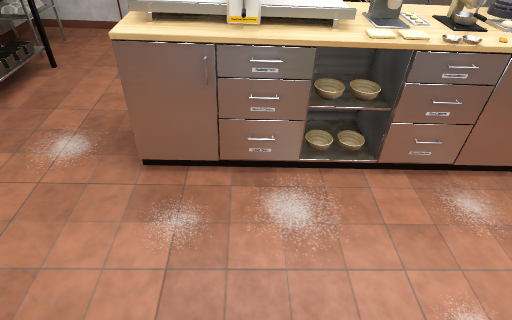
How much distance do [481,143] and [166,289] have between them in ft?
6.77

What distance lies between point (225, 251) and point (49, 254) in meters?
0.88

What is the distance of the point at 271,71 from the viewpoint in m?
1.75

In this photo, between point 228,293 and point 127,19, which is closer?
point 228,293

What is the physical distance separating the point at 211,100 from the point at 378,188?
1.21 meters

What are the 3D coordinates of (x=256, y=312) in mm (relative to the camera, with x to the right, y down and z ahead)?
(2, 680, 1456)

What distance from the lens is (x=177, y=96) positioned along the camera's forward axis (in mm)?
1825

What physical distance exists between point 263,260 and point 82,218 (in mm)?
1040

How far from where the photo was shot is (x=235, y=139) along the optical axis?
201.8cm

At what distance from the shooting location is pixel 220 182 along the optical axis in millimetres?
2107

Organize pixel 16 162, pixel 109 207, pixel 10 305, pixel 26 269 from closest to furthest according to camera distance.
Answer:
pixel 10 305
pixel 26 269
pixel 109 207
pixel 16 162

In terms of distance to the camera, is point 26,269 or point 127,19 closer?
point 26,269

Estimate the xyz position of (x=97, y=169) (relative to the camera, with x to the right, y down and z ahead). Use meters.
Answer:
(-1.046, 0.063, 2.155)

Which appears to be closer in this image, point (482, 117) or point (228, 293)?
point (228, 293)

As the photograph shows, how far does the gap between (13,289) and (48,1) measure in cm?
398.8

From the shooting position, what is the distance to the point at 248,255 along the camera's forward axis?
1686mm

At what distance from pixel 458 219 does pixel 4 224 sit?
2.58 meters

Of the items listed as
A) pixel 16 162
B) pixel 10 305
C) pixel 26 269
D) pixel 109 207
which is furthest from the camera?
pixel 16 162

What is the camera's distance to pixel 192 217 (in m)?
1.87

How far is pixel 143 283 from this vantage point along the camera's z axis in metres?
1.54

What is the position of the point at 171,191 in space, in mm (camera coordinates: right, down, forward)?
(-524, 195, 2025)

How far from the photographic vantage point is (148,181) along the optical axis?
208.6 centimetres

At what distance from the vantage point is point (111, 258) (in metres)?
1.64
